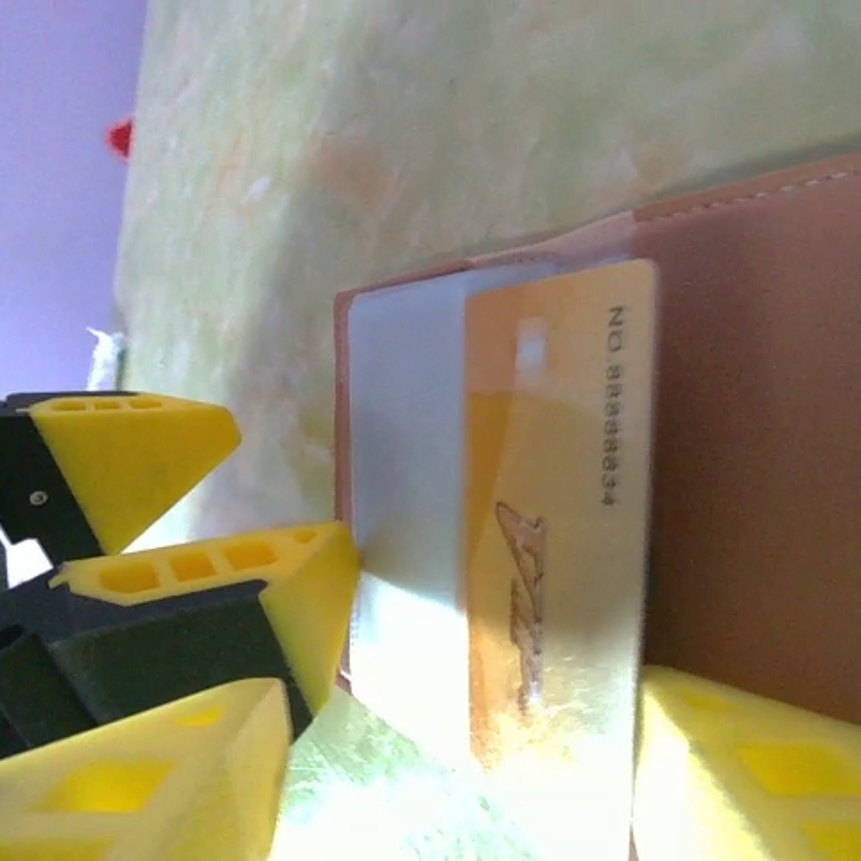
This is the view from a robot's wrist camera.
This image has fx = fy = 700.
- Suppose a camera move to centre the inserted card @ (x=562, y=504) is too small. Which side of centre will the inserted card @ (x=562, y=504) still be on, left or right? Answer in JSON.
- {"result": "right"}
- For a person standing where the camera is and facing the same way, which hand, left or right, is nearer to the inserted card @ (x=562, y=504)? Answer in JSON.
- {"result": "right"}
